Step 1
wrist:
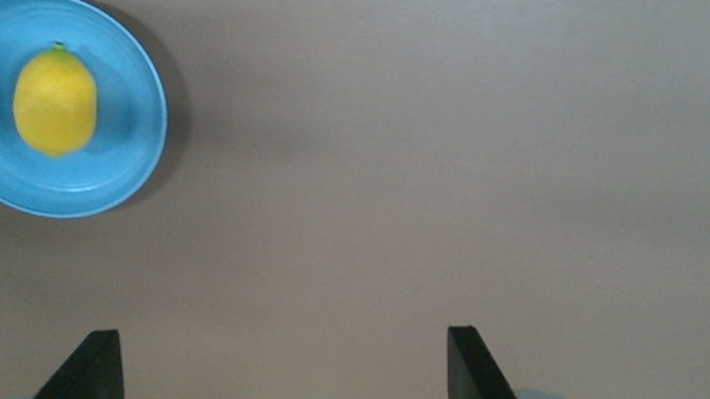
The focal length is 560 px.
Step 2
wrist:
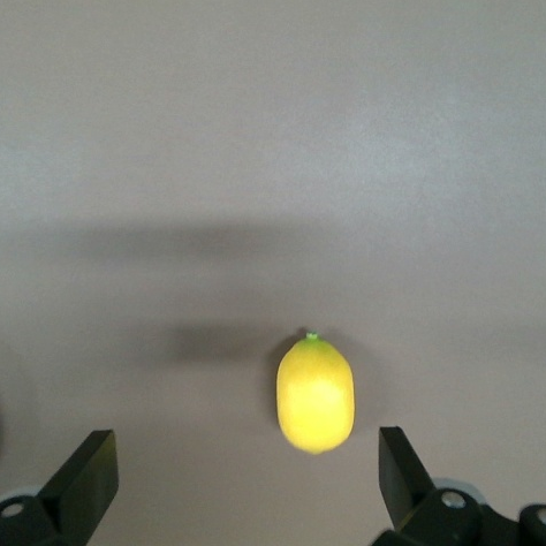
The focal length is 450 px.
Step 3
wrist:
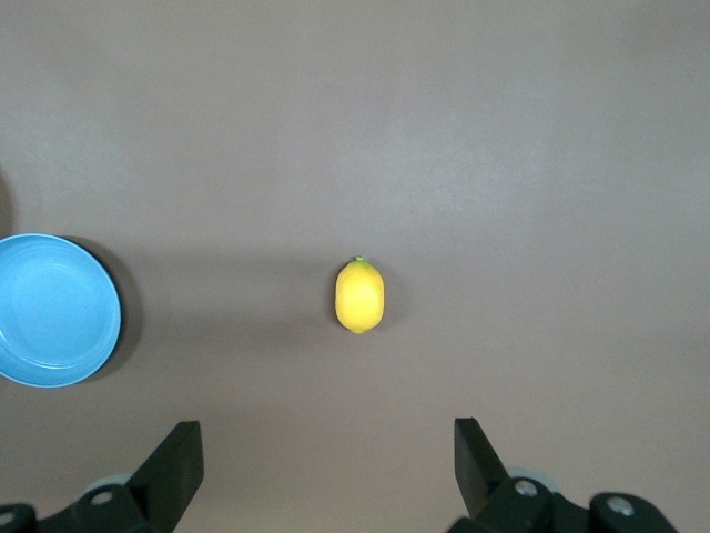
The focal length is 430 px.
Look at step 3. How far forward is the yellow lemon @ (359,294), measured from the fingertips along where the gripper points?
around 33.7 cm

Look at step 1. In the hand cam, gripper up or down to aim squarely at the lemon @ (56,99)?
up

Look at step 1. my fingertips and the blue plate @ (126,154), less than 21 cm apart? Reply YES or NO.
NO

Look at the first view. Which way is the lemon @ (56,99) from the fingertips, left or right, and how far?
19.4 cm left

